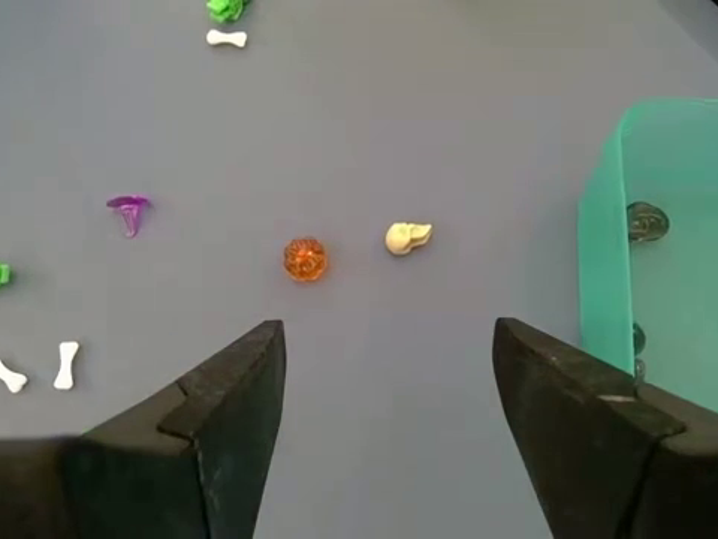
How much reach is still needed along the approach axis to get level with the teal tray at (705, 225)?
about 14.2cm

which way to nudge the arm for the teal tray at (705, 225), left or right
right

